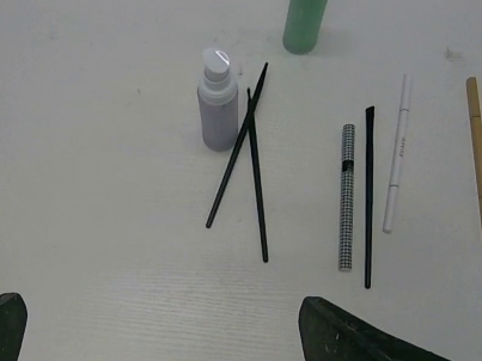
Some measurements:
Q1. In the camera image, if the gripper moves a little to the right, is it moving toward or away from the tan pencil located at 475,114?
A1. toward

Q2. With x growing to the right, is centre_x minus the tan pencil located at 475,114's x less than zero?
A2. yes

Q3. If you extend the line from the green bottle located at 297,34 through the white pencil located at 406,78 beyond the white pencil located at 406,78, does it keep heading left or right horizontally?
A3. right

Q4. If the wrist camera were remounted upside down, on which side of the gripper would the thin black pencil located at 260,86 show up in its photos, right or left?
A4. left

